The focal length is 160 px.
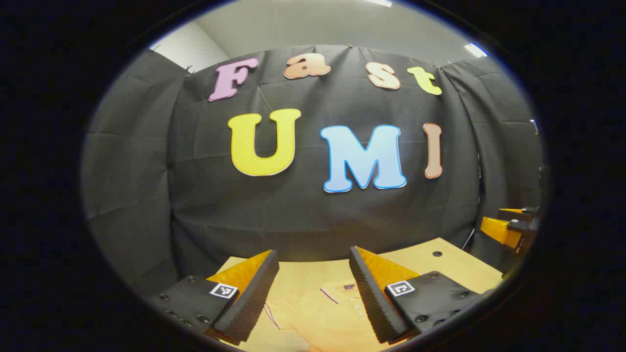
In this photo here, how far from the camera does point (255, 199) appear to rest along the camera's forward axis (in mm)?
743

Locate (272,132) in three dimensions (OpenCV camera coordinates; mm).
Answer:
(-216, -279, 781)

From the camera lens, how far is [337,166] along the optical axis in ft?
2.47

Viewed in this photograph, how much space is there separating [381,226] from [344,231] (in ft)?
0.66

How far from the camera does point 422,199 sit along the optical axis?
0.73 metres

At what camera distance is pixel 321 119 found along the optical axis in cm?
77.9

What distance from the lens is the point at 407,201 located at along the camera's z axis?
28.83 inches

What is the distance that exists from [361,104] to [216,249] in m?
1.30

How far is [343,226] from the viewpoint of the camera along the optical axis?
2.411ft

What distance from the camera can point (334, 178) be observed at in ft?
2.46

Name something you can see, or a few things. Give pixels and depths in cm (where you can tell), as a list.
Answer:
- light wooden table (455, 266)
- pale orange shirt (318, 318)
- black cloth wall (313, 206): 74.5 cm

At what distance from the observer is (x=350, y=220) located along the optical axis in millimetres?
735

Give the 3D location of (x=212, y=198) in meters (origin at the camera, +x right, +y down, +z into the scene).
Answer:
(-0.554, 0.122, 0.738)

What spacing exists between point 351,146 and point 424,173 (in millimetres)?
481

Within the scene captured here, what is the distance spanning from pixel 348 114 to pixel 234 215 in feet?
2.87
